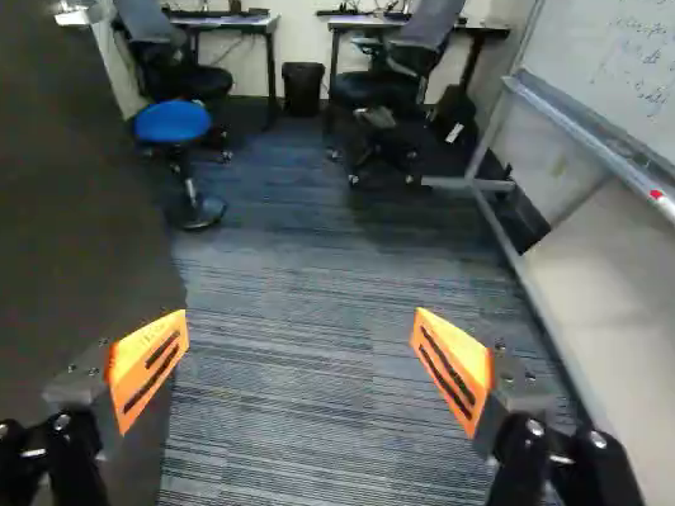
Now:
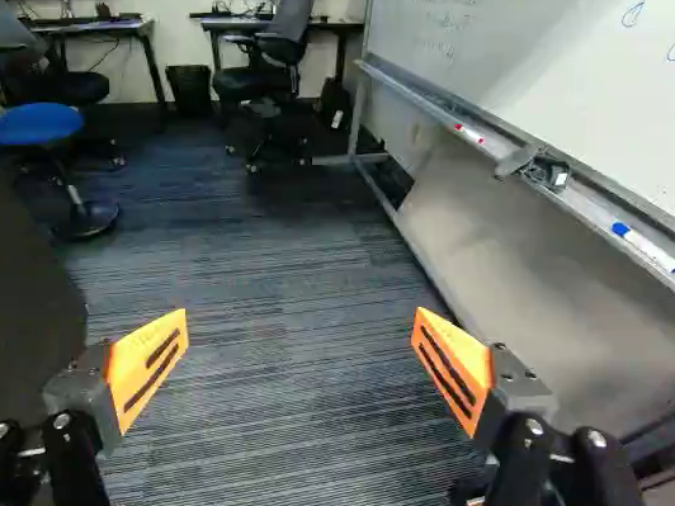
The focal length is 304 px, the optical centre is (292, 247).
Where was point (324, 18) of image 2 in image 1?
[462, 20]
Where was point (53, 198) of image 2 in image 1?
[171, 186]
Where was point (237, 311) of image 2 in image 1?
[323, 337]
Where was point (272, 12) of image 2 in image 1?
[403, 11]
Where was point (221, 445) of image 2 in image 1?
[293, 484]
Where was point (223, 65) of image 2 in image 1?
[341, 65]
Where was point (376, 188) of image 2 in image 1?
[495, 223]
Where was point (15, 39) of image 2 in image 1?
[161, 34]
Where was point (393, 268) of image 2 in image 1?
[507, 326]
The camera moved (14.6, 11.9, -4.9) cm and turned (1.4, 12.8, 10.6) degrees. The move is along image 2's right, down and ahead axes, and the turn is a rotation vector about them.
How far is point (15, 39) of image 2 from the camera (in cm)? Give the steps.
In image 1: (161, 34)
Lens distortion: too large to triangulate
Depth: about 167.4 cm
